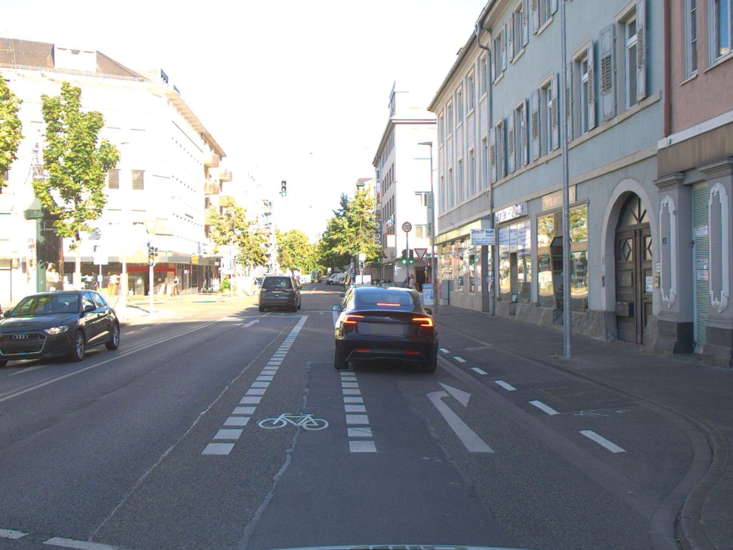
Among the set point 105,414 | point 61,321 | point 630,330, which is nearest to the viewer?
point 105,414

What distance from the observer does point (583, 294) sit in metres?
21.7

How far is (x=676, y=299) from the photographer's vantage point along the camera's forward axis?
14004mm

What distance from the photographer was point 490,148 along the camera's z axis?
29.2 metres

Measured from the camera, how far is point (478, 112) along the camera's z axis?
32225mm

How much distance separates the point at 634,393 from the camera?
9.85m

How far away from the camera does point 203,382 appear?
11.4 metres

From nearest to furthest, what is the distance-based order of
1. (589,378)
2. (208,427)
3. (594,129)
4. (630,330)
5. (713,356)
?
(208,427), (589,378), (713,356), (630,330), (594,129)

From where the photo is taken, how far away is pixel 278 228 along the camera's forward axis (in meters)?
65.9

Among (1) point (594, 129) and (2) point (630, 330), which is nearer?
(2) point (630, 330)

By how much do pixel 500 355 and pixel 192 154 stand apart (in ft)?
200

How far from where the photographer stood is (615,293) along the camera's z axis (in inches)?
698

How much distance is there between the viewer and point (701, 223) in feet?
44.3

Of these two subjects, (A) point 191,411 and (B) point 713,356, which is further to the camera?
(B) point 713,356

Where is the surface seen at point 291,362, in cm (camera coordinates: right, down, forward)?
(-146, 162, 1445)

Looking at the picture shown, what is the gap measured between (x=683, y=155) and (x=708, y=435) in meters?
7.62

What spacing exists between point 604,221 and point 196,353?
998 centimetres

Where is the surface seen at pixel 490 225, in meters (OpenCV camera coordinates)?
(4.97, -1.88, 29.56)

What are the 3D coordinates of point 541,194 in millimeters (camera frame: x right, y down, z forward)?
(5401, -2372, 22850)

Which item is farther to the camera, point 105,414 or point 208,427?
point 105,414

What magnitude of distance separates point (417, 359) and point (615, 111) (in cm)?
842

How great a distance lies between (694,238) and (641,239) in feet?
8.17

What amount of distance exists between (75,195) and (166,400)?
62.5 feet
